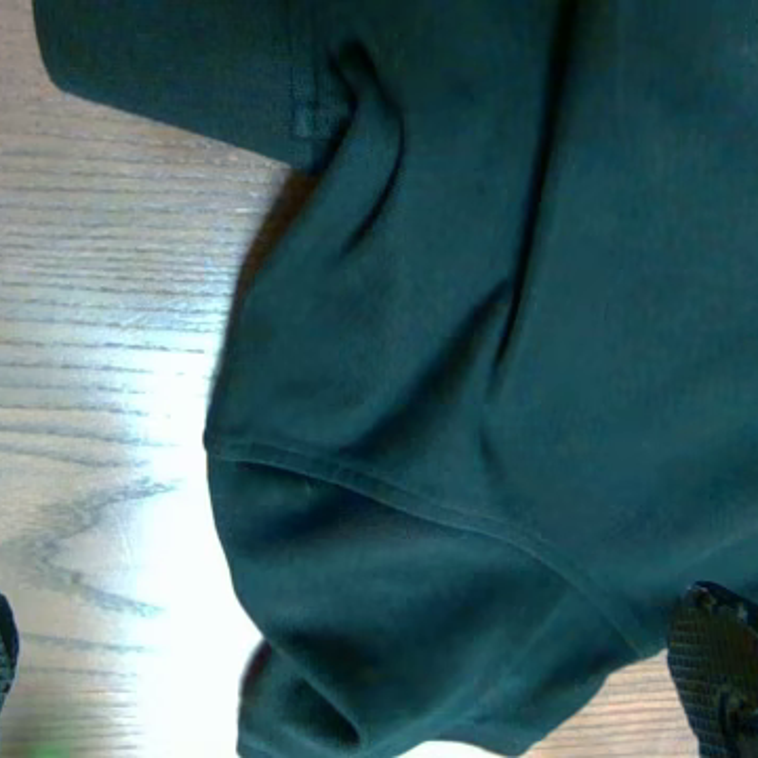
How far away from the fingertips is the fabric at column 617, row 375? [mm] ~165 mm
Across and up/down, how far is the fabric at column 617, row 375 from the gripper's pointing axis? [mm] 92 mm right and 27 mm down
